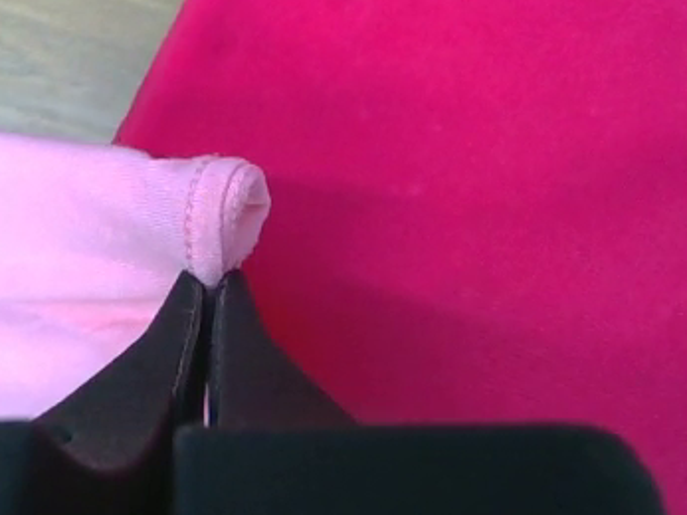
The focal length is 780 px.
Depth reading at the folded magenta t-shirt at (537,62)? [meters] That's 0.182 m.
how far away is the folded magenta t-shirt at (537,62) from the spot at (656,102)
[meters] About 0.027 m, straight-line.
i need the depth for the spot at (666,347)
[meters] Close to 0.181 m.
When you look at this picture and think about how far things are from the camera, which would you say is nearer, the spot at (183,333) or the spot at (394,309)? The spot at (183,333) is the nearer one.
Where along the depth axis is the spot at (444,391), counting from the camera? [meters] Its depth is about 0.185 m.
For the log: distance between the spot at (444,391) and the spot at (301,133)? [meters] Approximately 0.068 m.
